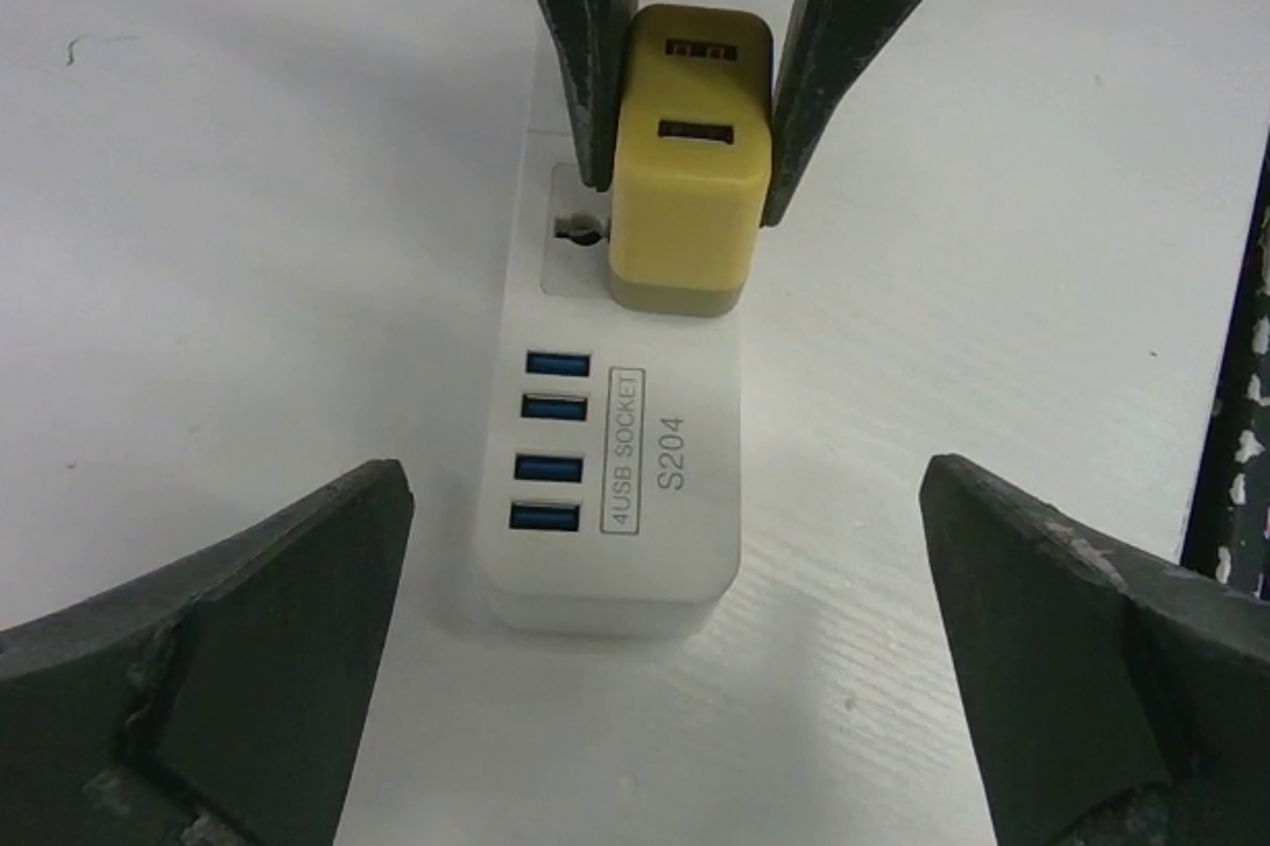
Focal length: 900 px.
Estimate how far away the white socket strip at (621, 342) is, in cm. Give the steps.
Physical span ~ 4.7 cm
Edges: (500, 328), (738, 357)
Span in pixels = sqrt((738 - 500)**2 + (357 - 328)**2) = 240 px
Distance from the camera = focal length * physical span / span in pixels = 900 * 4.7 / 240 = 17.6 cm
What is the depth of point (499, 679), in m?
0.177
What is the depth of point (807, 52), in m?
0.132
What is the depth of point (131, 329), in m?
0.203
